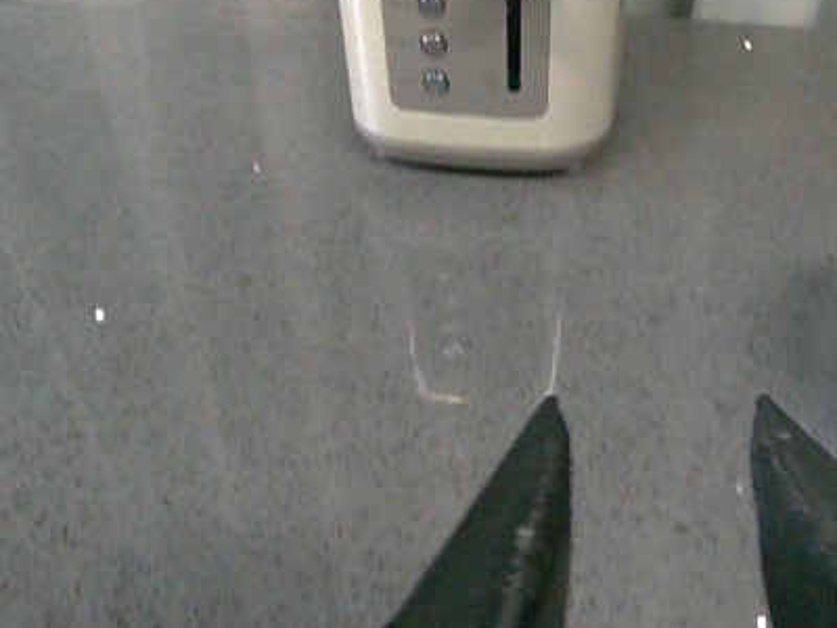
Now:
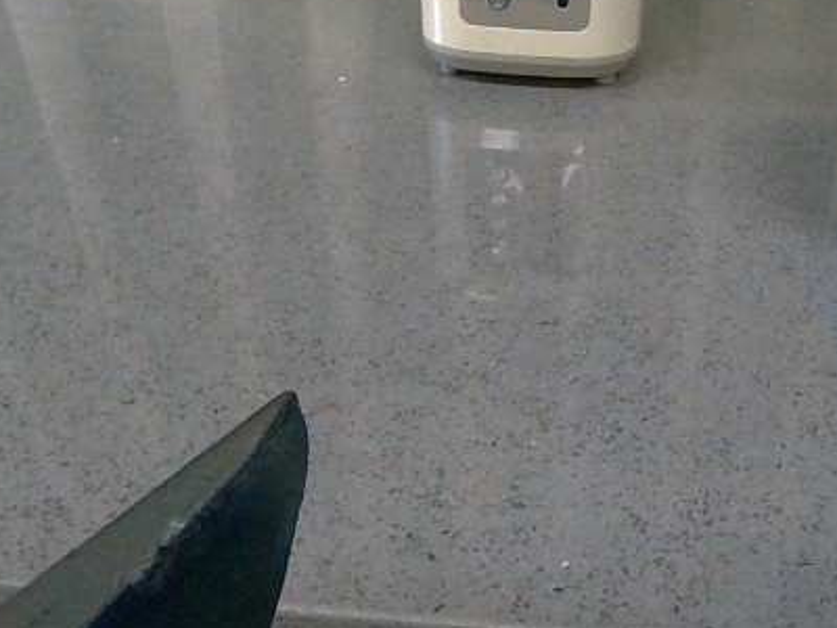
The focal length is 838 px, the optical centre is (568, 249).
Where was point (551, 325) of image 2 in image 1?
hidden
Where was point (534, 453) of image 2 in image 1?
out of view
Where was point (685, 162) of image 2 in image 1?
[660, 297]
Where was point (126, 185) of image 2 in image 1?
out of view
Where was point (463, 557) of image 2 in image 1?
out of view
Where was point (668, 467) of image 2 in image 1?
out of view
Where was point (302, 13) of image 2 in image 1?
[228, 66]
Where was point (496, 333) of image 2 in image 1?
hidden
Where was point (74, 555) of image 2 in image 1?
on the gripper
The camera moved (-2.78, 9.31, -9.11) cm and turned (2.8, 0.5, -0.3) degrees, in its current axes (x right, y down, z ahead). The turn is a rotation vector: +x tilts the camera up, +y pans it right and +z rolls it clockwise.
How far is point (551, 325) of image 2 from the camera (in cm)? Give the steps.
In image 1: hidden, so can't triangulate
Estimated depth ≈ 35.5 cm
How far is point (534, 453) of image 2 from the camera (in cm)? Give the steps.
In image 1: out of view, so can't triangulate
Estimated depth ≈ 29.3 cm
